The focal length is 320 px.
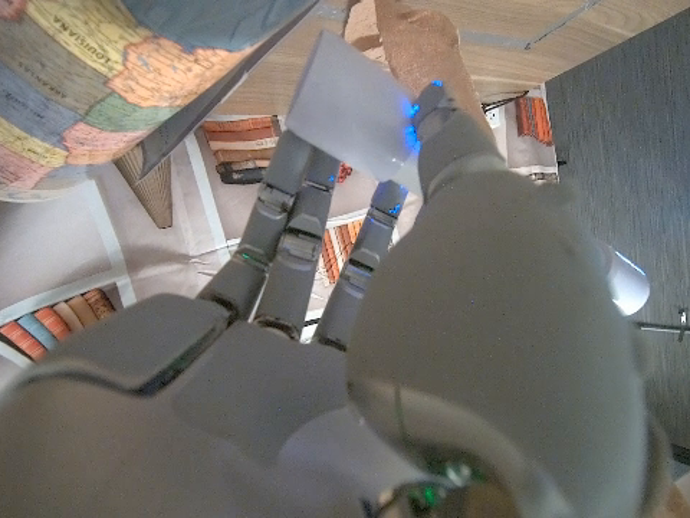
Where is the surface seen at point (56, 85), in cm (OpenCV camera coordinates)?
(-15.8, -8.8, 18.5)

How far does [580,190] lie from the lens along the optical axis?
1686 mm

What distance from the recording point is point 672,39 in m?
1.322

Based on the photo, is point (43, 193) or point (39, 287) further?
point (39, 287)

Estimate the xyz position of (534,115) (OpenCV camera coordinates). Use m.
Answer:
(0.528, -0.366, 0.880)

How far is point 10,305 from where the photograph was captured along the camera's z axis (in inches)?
17.47

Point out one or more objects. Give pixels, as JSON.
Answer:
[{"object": "cylinder", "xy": [350, 111]}]

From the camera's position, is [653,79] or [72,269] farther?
[653,79]

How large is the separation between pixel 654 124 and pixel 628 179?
0.228 m

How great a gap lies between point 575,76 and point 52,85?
212.0cm

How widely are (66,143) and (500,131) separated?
89.5 centimetres

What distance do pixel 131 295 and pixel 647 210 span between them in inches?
80.10

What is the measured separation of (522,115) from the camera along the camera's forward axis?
2.820 feet

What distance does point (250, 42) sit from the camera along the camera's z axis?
0.538 feet

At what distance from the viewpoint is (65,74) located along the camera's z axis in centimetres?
17.6

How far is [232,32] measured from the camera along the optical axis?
0.152m

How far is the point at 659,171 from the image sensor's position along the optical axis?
141.9 cm

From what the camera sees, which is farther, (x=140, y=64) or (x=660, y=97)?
(x=660, y=97)
